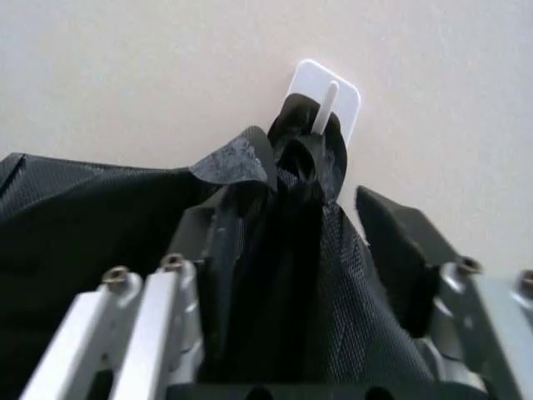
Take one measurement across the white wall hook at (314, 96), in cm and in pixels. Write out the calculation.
Actual size ≈ 5.2 cm
Edges: (289, 85), (356, 115)
Size in the image = √((356 − 289)² + (115 − 85)²) = 73 px
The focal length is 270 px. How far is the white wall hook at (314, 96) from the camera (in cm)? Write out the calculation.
Depth = focal length × actual size / size in the image = 270 × 5.2 / 73 = 19.2 cm
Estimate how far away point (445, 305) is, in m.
0.07
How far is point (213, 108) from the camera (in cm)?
19.6
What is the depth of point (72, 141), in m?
0.19
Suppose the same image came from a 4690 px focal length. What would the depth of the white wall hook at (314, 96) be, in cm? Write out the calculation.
Depth = focal length × actual size / size in the image = 4690 × 5.2 / 73 = 334.1 cm
